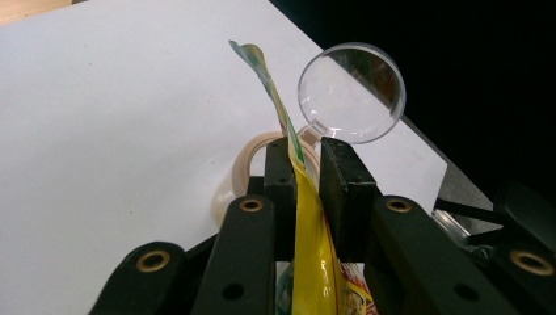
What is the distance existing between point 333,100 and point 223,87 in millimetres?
179

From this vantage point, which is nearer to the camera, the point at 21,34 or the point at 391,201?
the point at 391,201

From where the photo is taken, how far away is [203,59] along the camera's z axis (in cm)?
36.2

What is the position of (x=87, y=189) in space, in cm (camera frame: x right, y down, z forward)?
(-16.7, 2.8, 24.7)

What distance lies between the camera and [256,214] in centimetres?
7.1

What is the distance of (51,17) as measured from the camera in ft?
1.00

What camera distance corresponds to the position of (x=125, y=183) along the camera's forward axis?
0.26 meters

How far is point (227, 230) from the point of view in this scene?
0.07m

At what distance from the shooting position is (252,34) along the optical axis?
42.0 centimetres

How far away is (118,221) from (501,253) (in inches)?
10.44

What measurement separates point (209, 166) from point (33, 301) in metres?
0.17

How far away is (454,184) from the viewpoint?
1400 millimetres

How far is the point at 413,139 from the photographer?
0.46m

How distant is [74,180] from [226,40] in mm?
257

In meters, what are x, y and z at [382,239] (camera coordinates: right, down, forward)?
(0.025, 0.019, 0.068)

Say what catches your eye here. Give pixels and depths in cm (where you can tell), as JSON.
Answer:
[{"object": "tape roll", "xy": [243, 168], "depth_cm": 21.2}, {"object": "yellow film", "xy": [310, 261]}]

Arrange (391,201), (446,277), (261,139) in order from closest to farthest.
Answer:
(446,277)
(391,201)
(261,139)

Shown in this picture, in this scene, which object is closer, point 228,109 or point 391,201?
point 391,201
